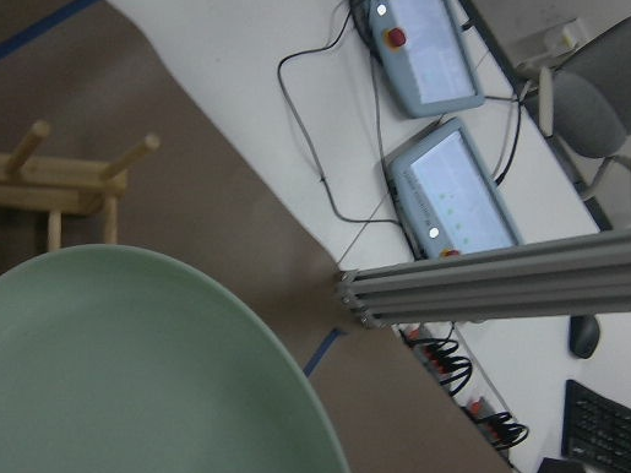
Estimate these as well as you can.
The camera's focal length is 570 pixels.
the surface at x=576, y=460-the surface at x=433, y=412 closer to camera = surface at x=433, y=412
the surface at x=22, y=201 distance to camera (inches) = 17
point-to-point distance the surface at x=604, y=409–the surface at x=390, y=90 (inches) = 29
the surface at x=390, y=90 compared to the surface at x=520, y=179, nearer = surface at x=390, y=90
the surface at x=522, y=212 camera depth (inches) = 41
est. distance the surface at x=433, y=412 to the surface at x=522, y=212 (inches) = 18
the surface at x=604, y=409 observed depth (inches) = 42
